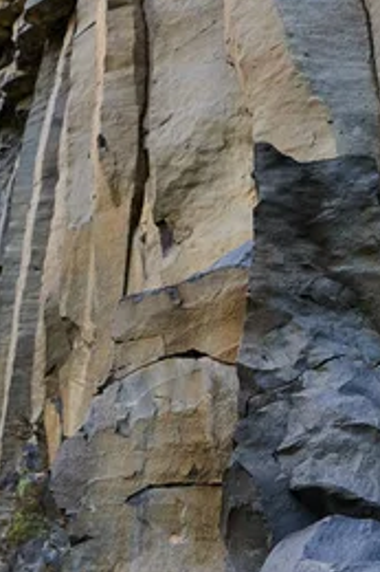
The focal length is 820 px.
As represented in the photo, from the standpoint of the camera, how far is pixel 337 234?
11.2ft

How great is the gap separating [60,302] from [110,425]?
11.9 feet

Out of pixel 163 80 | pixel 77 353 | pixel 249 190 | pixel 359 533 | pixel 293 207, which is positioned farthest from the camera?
pixel 77 353

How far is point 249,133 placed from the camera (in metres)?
4.78

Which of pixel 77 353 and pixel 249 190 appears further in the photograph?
pixel 77 353

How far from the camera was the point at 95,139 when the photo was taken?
689 centimetres

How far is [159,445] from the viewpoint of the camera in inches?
147

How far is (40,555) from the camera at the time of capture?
7130mm

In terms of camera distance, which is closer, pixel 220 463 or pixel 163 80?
pixel 220 463

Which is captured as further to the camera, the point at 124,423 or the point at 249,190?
the point at 249,190

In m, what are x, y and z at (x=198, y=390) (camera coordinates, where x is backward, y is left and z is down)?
(-3.65, -0.04, 0.44)

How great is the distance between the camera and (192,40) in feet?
18.4

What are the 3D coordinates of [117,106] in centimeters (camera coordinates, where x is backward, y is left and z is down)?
(-658, 60, -148)

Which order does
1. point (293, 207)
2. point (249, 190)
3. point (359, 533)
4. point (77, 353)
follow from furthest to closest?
point (77, 353) > point (249, 190) > point (293, 207) > point (359, 533)

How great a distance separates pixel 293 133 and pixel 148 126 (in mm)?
2191

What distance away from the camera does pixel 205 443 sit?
359 centimetres

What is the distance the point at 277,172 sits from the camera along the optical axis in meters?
3.51

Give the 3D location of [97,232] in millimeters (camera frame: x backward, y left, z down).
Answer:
(-6490, 738, -435)

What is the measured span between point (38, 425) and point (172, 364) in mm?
6077

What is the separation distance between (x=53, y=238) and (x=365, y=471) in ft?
23.6

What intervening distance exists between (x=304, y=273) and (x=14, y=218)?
933cm

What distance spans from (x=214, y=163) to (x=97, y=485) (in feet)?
6.62

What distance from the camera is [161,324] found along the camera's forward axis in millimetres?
3902
